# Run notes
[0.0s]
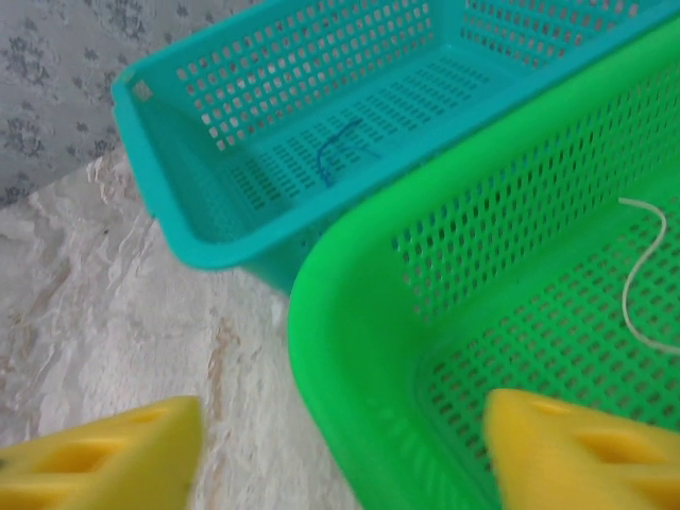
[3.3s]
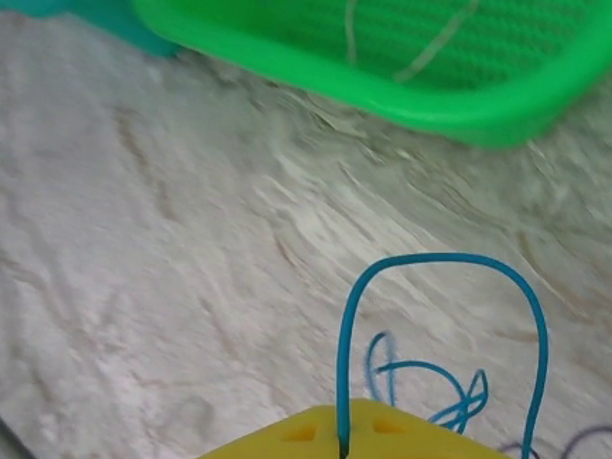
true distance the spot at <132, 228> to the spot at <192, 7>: 5.8 inches.
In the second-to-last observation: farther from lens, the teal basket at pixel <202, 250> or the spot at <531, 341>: The spot at <531, 341>.
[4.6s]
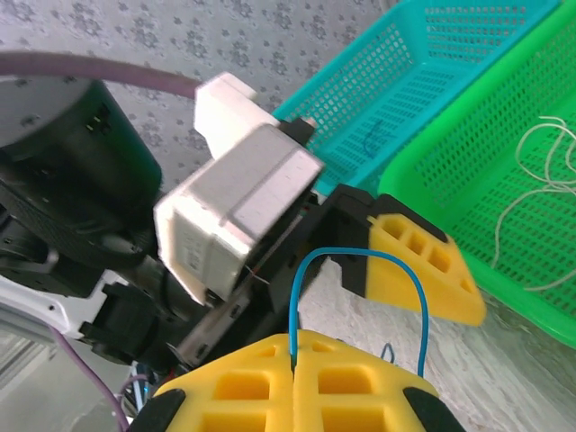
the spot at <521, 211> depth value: 14.1 inches.
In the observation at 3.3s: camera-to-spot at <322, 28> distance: 13.8 inches.
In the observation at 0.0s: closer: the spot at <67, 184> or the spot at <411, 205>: The spot at <411, 205>.
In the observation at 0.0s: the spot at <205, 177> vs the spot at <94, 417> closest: The spot at <94, 417>.
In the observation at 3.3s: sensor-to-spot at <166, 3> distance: 11.2 inches.
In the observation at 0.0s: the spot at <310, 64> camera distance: 15.4 inches.
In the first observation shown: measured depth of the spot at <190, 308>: 11.9 inches.
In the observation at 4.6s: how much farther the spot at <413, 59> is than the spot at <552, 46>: 9.1 inches.
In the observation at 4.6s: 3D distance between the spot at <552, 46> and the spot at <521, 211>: 7.3 inches.
